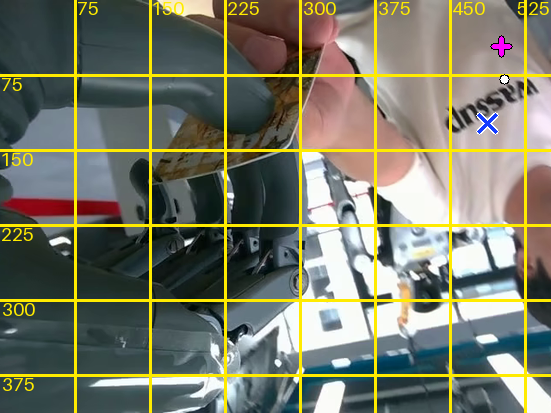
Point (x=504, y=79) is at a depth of 59.0 cm.
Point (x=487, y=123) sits 59.7 cm from the camera.
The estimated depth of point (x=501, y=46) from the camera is 59.5 cm.
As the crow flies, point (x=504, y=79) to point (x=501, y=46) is 5.5 cm.
